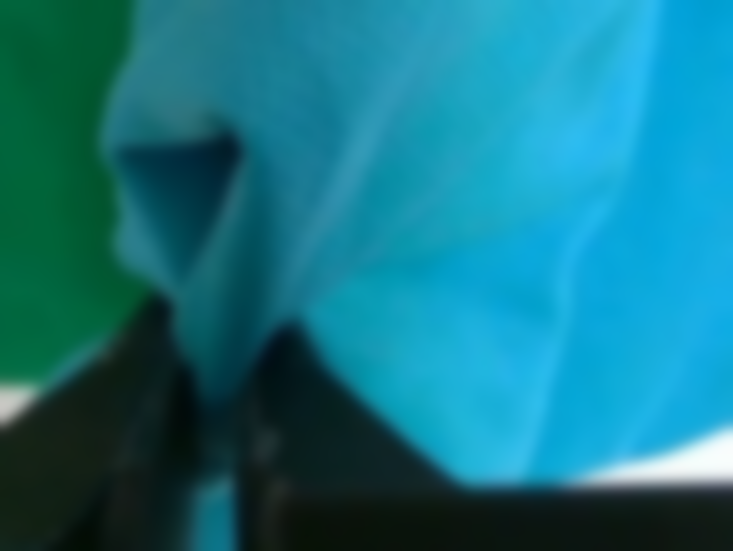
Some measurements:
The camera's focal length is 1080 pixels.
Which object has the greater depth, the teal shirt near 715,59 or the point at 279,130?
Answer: The teal shirt near 715,59
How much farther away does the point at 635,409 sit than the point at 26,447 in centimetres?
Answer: 12.7 cm
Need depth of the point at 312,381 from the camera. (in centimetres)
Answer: 10.3 cm
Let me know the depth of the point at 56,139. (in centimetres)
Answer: 24.2 cm
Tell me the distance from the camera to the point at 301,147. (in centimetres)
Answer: 10.2 cm
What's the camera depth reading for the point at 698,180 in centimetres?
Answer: 19.9 cm
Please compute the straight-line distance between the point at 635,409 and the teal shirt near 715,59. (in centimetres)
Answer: 6.7 cm
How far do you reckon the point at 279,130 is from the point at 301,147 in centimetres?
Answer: 0.3 cm
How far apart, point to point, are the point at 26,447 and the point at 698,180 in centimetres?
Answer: 14.6 cm
